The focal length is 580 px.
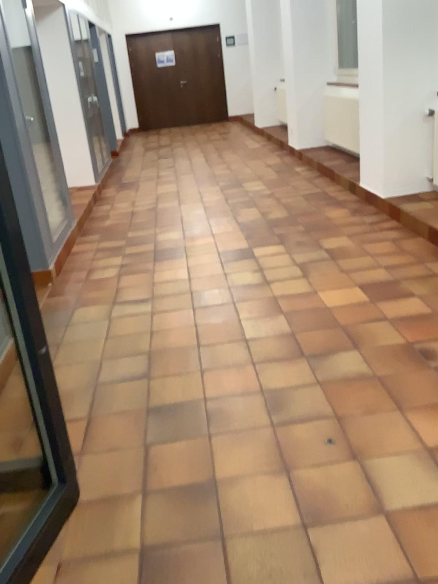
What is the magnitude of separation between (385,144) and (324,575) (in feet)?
12.6

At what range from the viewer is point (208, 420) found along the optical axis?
7.64 feet

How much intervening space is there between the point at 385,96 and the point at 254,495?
3678 millimetres

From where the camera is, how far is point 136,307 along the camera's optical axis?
3.51m

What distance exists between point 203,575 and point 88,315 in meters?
2.08

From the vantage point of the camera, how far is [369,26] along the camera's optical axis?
461 cm

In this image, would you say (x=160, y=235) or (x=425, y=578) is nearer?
(x=425, y=578)

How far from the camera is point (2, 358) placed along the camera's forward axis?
2.71 metres

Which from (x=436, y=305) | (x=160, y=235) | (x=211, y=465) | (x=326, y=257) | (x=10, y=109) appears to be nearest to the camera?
(x=211, y=465)

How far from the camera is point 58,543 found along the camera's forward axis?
1.81m

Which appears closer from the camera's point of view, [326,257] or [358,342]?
[358,342]

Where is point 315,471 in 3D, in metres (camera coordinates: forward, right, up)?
(1.97, 0.33, -0.61)

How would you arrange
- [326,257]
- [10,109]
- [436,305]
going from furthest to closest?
[326,257] → [10,109] → [436,305]

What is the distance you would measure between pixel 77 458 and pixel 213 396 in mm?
625

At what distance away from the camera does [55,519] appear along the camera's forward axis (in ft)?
6.01

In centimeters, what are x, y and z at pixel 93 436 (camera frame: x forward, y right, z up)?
(229, -50, -57)

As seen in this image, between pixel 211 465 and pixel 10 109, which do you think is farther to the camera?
pixel 10 109

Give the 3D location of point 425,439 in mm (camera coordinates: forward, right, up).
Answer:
(2079, 736, -523)

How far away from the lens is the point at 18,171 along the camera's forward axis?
12.4ft

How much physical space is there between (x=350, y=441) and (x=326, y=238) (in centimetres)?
243

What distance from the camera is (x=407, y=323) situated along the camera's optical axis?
2940 mm

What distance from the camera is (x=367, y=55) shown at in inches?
189

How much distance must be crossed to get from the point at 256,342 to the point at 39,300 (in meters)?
1.64
